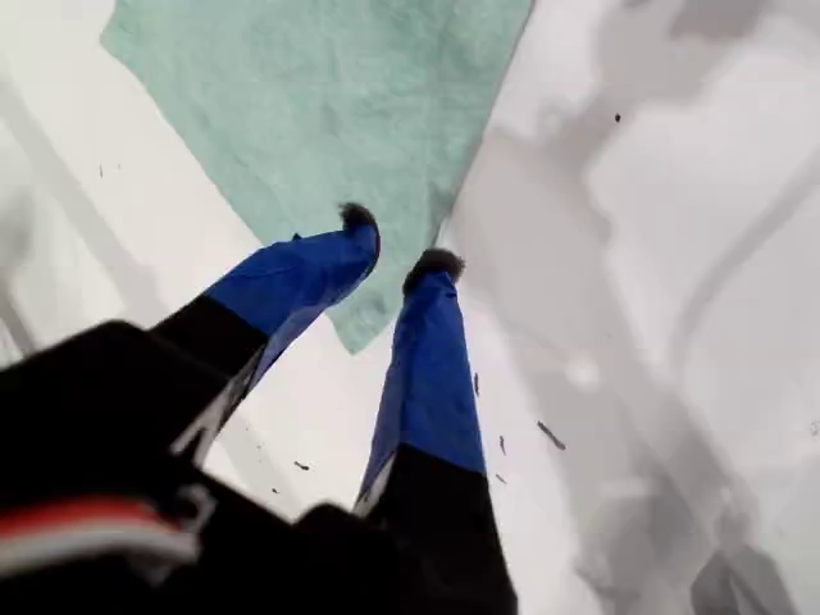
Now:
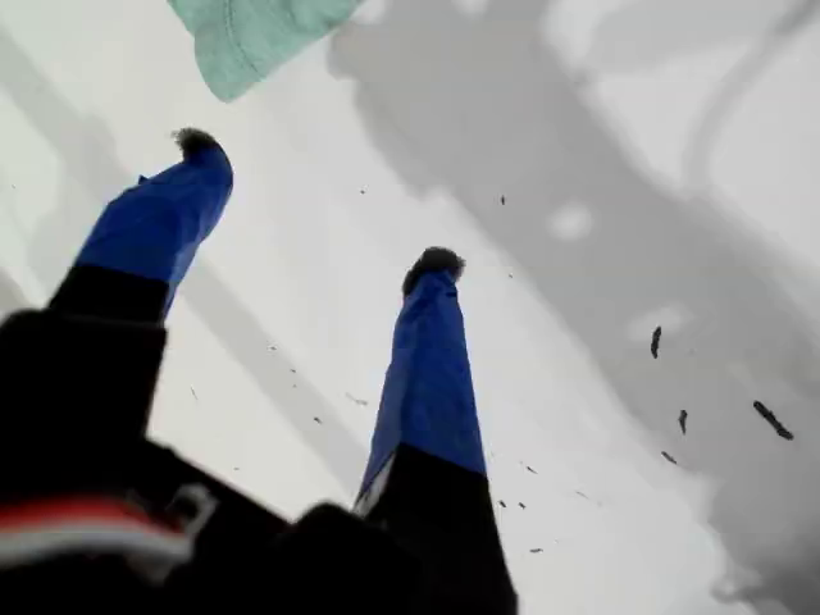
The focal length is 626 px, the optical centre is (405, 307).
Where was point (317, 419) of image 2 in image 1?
[274, 490]
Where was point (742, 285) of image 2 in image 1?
[525, 346]
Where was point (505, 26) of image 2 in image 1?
[393, 204]
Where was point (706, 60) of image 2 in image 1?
[487, 219]
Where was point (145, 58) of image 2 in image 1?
[196, 227]
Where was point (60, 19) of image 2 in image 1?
[148, 205]
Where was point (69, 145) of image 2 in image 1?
[135, 284]
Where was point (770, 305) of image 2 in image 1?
[541, 358]
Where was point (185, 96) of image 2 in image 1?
[216, 249]
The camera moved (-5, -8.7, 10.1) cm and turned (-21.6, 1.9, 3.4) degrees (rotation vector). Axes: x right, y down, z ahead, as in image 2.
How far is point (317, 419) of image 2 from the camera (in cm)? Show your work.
Same point in image 1: (274, 490)
Lens distortion: small
Without the rotation = (274, 490) rotated by (21.6, -1.9, -3.4) degrees = (261, 257)
Parallax in y = 257 - 419 = -162 px
Pixels from centre = 257 - 307 = -50 px
Depth = (focal length * move down - pixels from centre * move ahead) / parallax = (626 * (-8.7) - (-50) * 10.1) / (-162) = (-5446.2 - (-505)) / (-162) = -4941.2 / (-162) = 30.5 cm
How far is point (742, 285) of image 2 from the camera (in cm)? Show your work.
Same point in image 1: (525, 346)
Lens distortion: small
Without the rotation = (525, 346) rotated by (21.6, -1.9, -3.4) degrees = (504, 97)
Parallax in x = 504 - 742 = -238 px
Pixels from centre = 504 - 405 = 99 px
Depth = (focal length * move right - pixels from centre * move ahead) / parallax = (626 * (-5) - 99 * 10.1) / (-238) = (-3130 - 999.9) / (-238) = -4129.9 / (-238) = 17.4 cm
